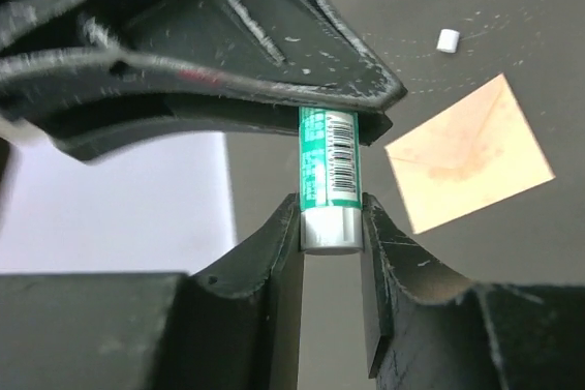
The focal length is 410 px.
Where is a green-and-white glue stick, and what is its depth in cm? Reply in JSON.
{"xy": [331, 193], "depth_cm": 12.3}
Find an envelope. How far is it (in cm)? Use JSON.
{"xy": [475, 154], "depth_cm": 41.3}
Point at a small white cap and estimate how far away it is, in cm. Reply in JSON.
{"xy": [448, 40], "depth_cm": 43.2}
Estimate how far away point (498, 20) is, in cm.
40.6
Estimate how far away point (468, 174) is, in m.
0.417
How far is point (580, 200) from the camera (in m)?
0.340
